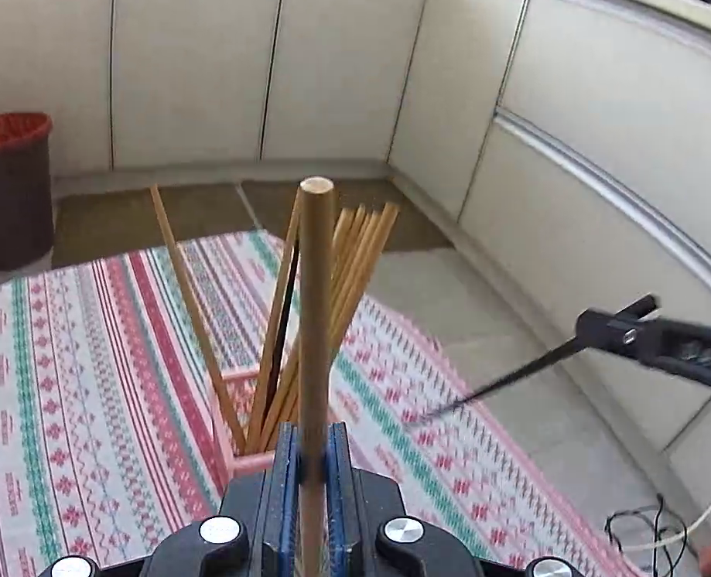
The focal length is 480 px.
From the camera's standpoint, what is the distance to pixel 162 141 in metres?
1.124

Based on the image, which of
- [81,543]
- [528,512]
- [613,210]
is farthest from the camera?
[613,210]

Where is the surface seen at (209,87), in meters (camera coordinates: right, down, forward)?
(-0.357, -0.514, 1.087)

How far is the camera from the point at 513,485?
0.400m

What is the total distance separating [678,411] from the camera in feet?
2.186

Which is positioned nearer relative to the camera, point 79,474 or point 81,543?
point 81,543

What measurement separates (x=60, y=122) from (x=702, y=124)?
1328mm

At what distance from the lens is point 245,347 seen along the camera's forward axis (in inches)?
18.58

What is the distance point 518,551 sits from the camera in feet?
1.132

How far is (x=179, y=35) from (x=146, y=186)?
0.422 m

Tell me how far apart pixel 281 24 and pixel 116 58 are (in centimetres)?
41.0

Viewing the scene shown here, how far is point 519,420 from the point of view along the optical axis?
82.5cm

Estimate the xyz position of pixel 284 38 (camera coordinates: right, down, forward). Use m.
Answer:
(-0.167, -0.638, 1.084)

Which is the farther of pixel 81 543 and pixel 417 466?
pixel 417 466

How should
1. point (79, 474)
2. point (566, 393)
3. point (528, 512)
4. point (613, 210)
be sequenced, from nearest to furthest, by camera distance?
point (79, 474) → point (528, 512) → point (613, 210) → point (566, 393)

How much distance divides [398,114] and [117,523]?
1317mm

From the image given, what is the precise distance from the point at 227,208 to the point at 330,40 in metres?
0.527

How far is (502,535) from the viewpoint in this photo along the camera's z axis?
356 millimetres

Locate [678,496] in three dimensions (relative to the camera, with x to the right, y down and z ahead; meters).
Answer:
(0.598, 0.357, 0.658)

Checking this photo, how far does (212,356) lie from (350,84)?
1132 millimetres

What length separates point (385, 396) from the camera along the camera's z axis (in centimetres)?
46.0

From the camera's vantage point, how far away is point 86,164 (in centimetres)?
106.0

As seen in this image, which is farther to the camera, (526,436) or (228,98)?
(228,98)
